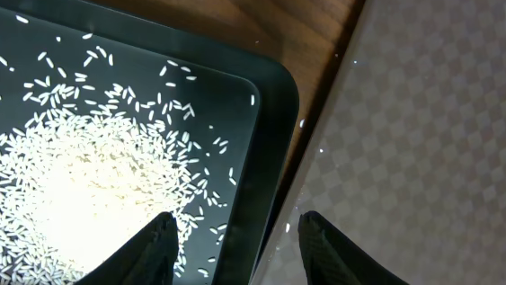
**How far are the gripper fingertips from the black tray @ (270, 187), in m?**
0.087

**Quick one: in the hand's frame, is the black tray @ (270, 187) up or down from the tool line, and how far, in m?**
down by 0.042

